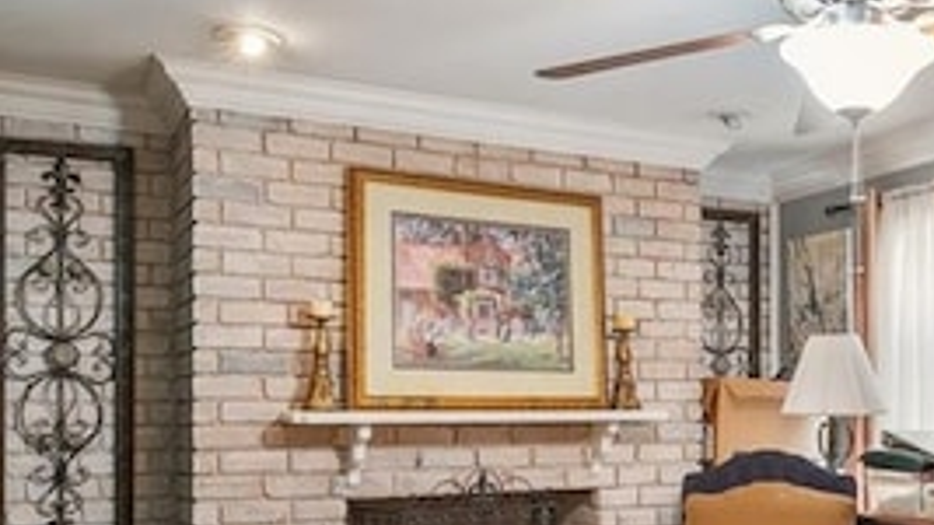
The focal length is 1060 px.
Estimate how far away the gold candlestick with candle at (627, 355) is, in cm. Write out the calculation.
Edge pixels: (623, 313), (626, 410)
Physical size: about 42.1 cm
Size in pixels = sqrt((626 - 623)^2 + (410 - 313)^2) = 97 px
Depth = focal length * physical size / size in pixels = 1060 * 42.1 / 97 = 460.1 cm
